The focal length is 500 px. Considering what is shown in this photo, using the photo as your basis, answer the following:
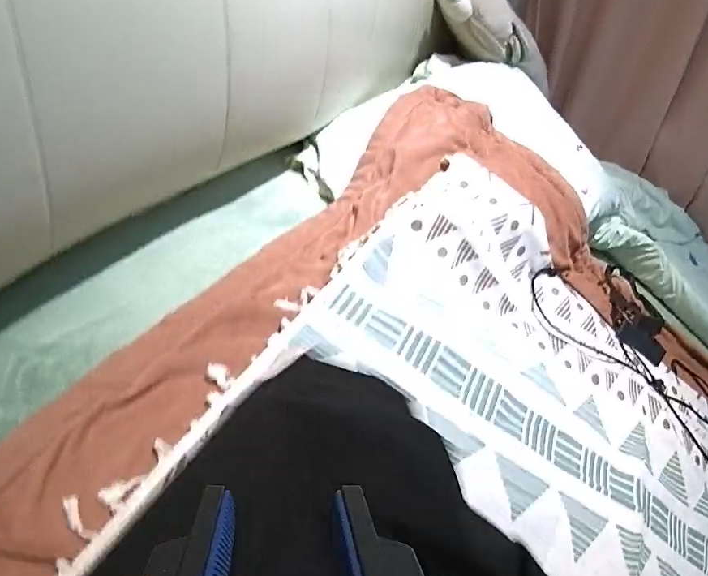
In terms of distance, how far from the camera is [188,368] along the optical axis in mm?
364

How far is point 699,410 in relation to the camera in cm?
64.1

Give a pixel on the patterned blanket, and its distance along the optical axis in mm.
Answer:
[641, 457], 500 mm

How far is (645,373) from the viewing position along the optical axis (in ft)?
2.108

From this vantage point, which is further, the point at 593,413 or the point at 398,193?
the point at 398,193

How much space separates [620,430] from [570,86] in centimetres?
108.1

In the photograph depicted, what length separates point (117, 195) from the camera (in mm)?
389

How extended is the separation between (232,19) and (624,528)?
622mm

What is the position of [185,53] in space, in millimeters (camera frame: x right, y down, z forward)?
(-134, -207, 378)

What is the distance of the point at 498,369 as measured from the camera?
1.693 ft

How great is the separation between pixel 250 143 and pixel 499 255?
0.330 meters

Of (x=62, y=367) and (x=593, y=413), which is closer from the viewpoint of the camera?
(x=62, y=367)

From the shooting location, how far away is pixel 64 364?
0.334 metres

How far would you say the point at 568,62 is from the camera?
4.014 feet

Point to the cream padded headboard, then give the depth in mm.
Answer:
[32,76], 252 mm

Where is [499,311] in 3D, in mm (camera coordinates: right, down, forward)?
(179, 25, 594)

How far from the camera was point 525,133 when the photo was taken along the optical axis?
792 millimetres

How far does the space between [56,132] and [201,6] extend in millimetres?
175

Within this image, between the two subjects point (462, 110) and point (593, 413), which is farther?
point (462, 110)
